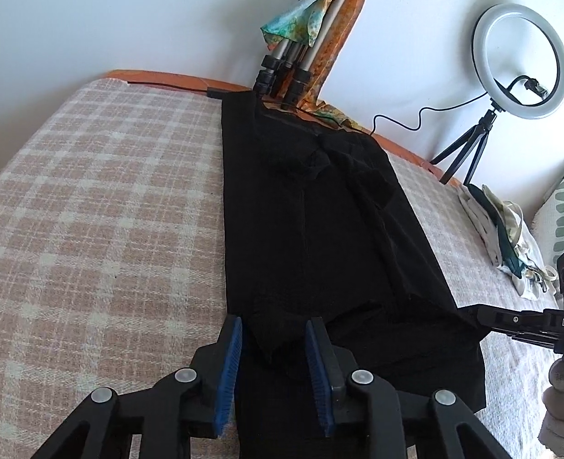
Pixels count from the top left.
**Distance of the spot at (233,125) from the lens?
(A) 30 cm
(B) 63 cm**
(A) 30 cm

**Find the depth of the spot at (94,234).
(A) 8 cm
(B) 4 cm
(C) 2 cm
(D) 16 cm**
(D) 16 cm

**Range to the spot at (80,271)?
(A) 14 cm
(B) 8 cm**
(A) 14 cm

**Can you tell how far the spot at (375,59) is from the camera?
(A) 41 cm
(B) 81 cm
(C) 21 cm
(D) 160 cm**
(A) 41 cm

